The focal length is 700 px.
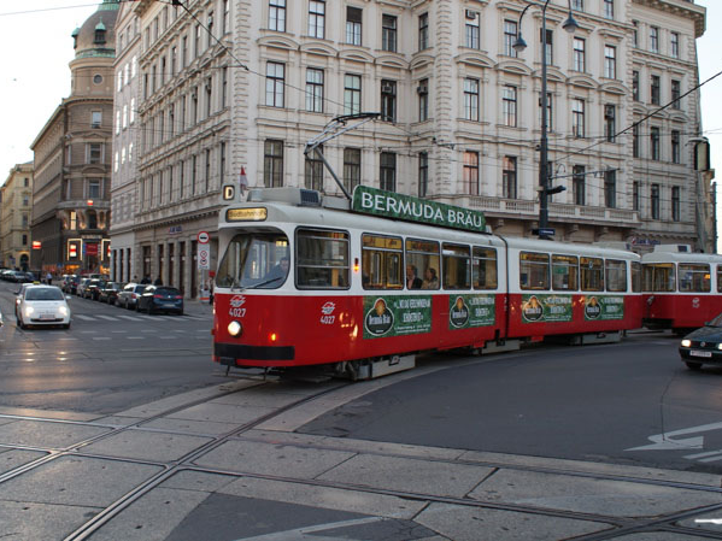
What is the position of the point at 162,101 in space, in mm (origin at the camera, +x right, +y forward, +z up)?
(-13549, 47942, 11498)

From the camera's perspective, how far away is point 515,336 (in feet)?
57.2

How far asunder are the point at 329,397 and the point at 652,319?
56.7 feet

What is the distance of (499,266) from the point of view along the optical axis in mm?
16616

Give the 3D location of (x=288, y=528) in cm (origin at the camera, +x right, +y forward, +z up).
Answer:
(-53, 515, -189)

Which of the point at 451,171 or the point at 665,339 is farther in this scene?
the point at 451,171

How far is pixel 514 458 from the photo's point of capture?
7215mm

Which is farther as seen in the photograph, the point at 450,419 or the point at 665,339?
the point at 665,339

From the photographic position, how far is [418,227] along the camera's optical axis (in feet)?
44.6

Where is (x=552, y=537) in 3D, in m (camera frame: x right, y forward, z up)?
(1.37, 5.01, -1.91)

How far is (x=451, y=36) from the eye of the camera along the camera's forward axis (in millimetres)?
37706

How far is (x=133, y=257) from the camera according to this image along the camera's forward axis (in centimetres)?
5508

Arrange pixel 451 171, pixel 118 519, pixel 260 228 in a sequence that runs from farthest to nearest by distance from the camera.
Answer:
pixel 451 171 > pixel 260 228 > pixel 118 519

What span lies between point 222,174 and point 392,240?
26229mm

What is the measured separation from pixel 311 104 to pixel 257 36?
14.1 ft

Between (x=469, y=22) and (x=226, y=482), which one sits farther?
(x=469, y=22)

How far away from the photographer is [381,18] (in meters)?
38.7

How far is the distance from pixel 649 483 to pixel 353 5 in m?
35.6

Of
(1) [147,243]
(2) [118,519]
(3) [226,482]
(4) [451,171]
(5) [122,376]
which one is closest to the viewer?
(2) [118,519]

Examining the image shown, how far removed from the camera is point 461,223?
15900 millimetres

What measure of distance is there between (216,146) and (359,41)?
381 inches

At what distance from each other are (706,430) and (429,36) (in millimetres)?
33538

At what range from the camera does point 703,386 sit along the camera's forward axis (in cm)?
1214
